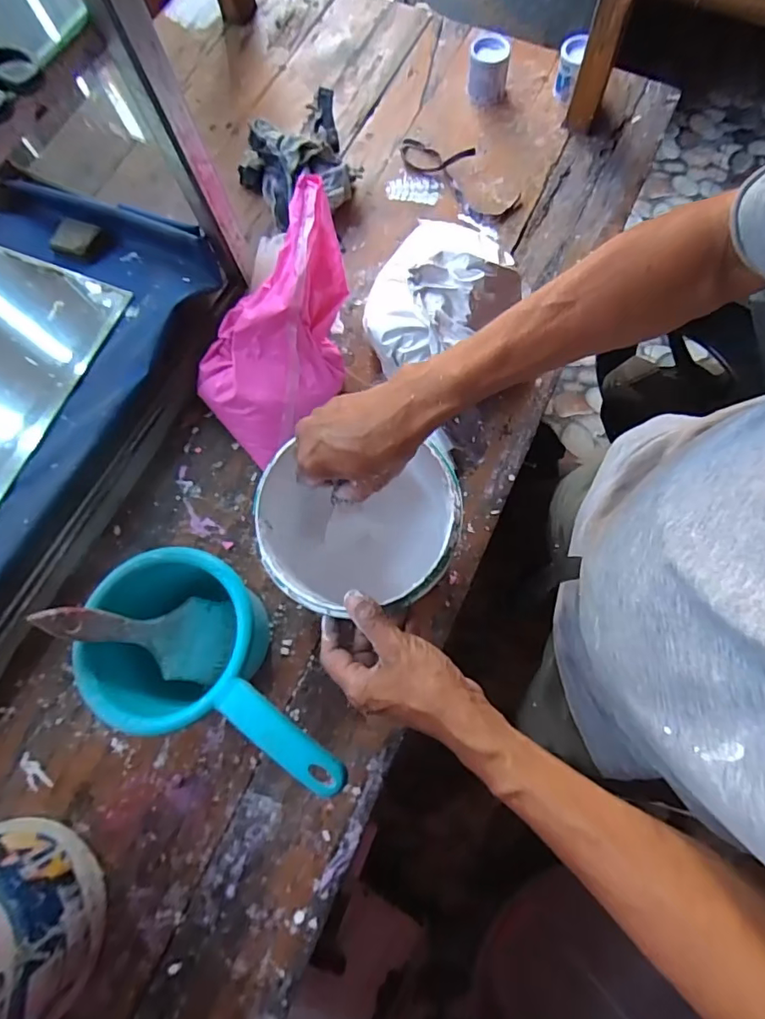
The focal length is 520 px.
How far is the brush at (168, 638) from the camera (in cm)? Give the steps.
Edge pixels: (26, 620), (233, 649)
Physical size across the line of sight ≈ 18.8 cm
Apparent size = √((233 - 26)² + (649 - 620)²) = 209 px
Distance from the camera = focal length × physical size / apparent size = 520 × 18.8 / 209 = 46.8 cm
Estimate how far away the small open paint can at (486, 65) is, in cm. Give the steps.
Edge pixels: (492, 33), (483, 106)
Physical size across the line of sight ≈ 10.5 cm
Apparent size = √((492 - 483)² + (106 - 33)²) = 74 px
Distance from the camera = focal length × physical size / apparent size = 520 × 10.5 / 74 = 73.8 cm
